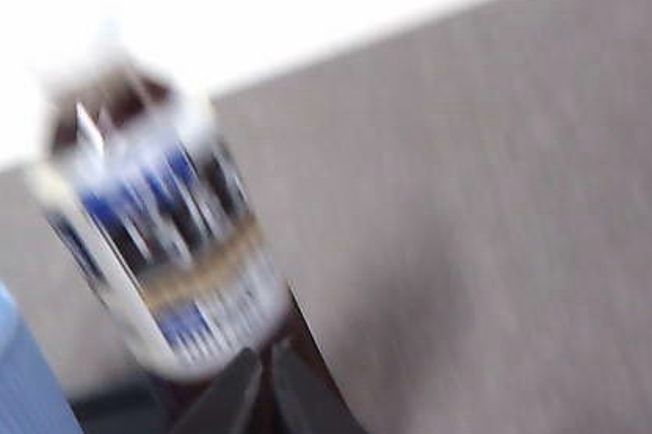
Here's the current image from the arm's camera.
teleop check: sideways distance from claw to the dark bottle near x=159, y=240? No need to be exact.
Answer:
I'd say 3 centimetres to the left.
